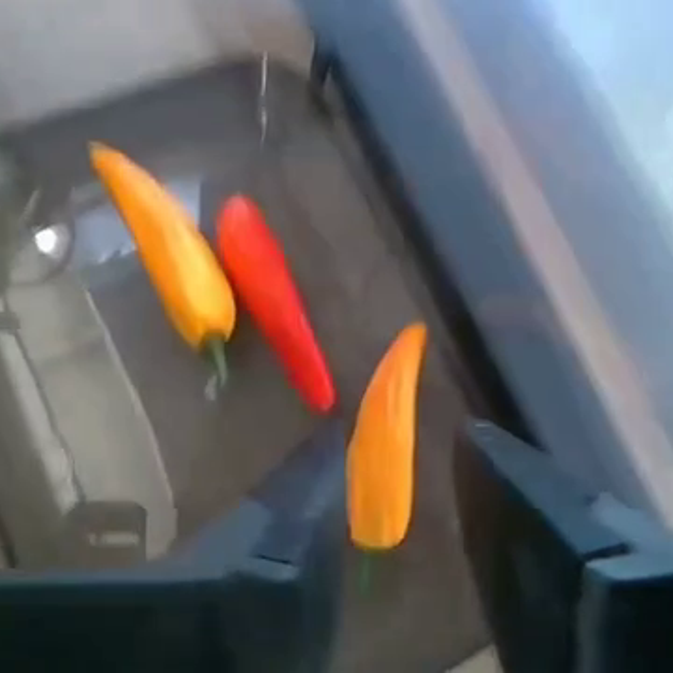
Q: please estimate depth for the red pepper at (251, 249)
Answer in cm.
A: ~15 cm
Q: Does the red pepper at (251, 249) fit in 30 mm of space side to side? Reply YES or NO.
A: YES
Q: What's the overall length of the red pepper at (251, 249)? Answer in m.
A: ~0.06 m
